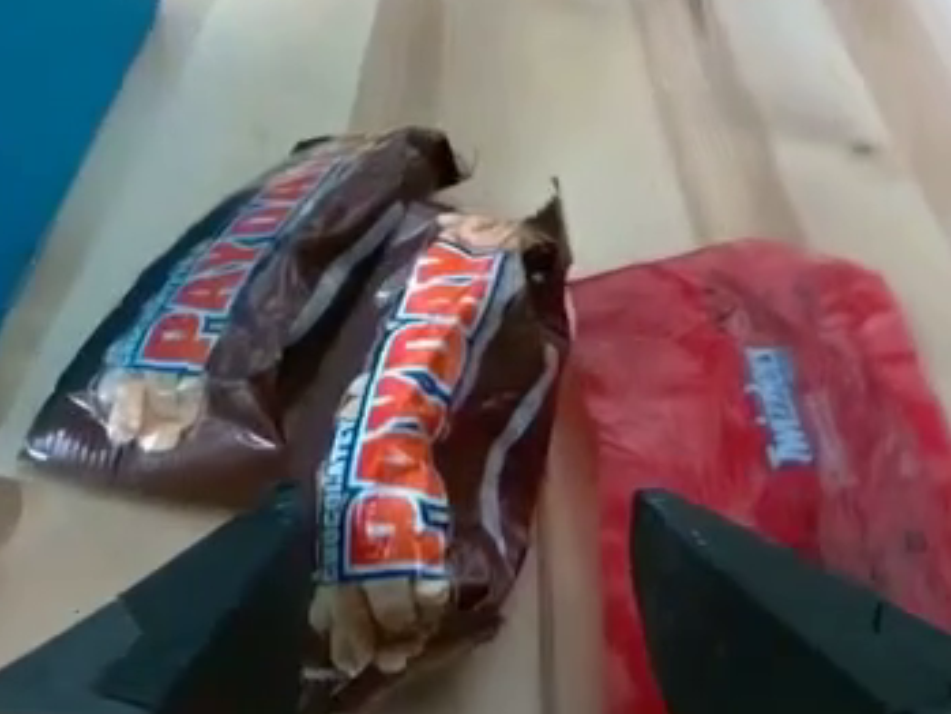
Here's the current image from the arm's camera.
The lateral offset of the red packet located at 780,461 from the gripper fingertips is 48 mm to the right.
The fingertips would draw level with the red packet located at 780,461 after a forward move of 22 mm.
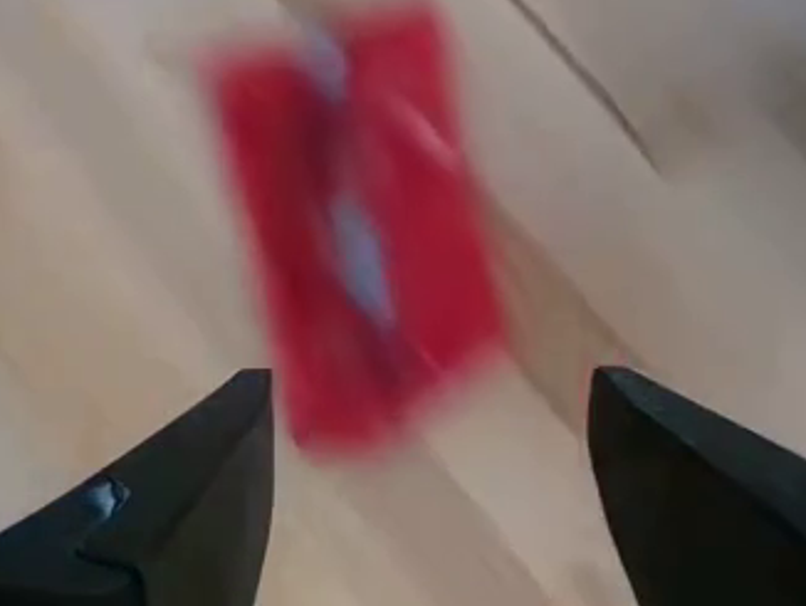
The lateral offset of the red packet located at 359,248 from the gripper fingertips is 15 mm to the left.
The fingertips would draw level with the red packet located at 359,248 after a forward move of 102 mm.
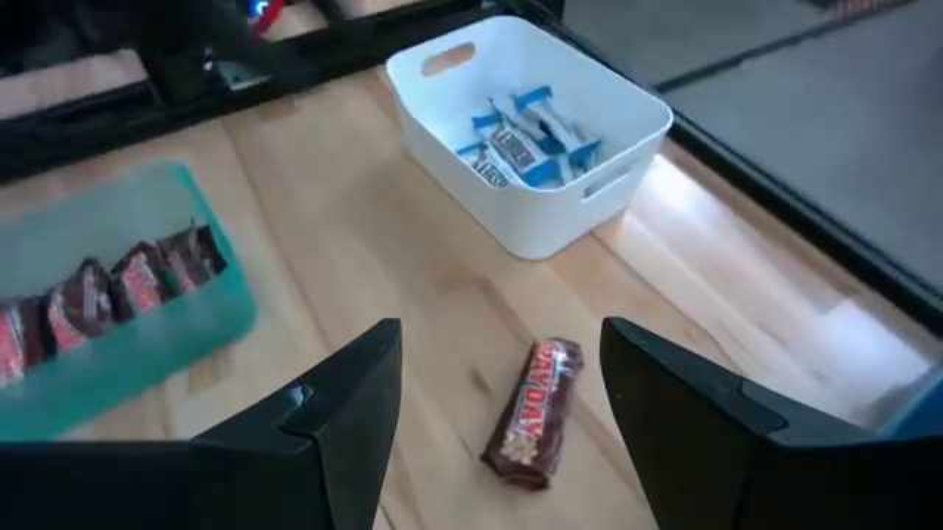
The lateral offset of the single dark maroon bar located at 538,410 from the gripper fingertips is 27 mm to the right.
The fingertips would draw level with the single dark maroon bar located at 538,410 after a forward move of 122 mm.
